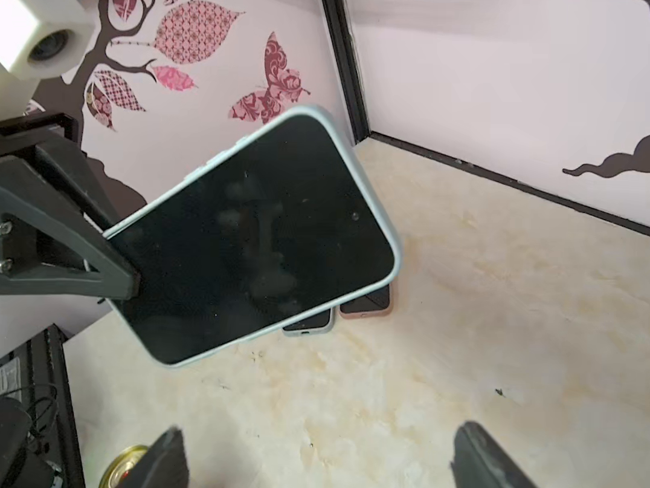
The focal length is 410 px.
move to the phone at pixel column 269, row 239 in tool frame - left 2 centimeters / up 0 centimeters / forward 9 centimeters
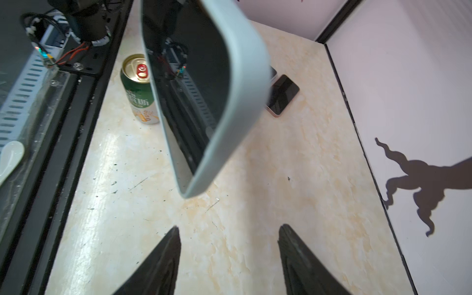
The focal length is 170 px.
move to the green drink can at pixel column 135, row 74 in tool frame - left 14 centimeters / up 6 centimeters / forward 20 centimeters
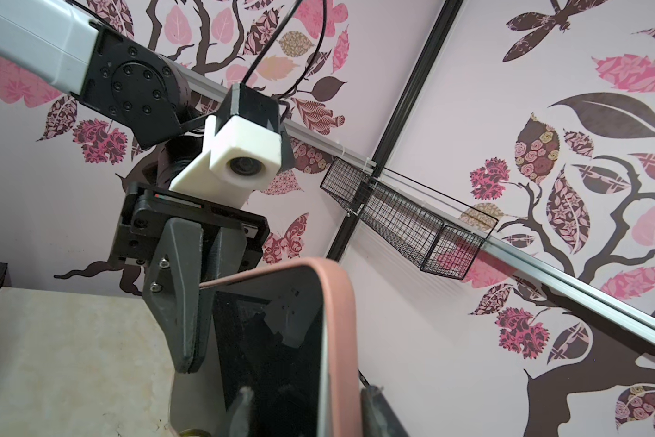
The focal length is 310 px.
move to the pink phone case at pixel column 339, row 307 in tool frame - right 1 centimeter / up 3 centimeters / forward 0 centimeters
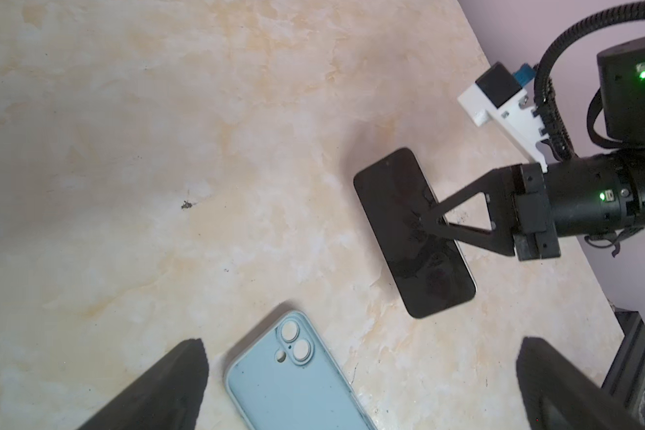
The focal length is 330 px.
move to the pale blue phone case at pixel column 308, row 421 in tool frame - left 4 centimeters / down 20 centimeters / forward 9 centimeters
